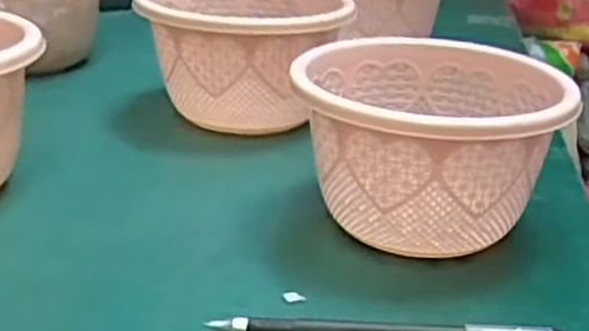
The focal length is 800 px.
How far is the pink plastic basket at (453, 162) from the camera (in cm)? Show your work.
Edge pixels: (296, 93), (580, 93)
Real size ≈ 15.4 cm
Size in pixels = 580 - 296 = 284 px
Depth = focal length · real size / size in pixels = 800 · 15.4 / 284 = 43.4 cm
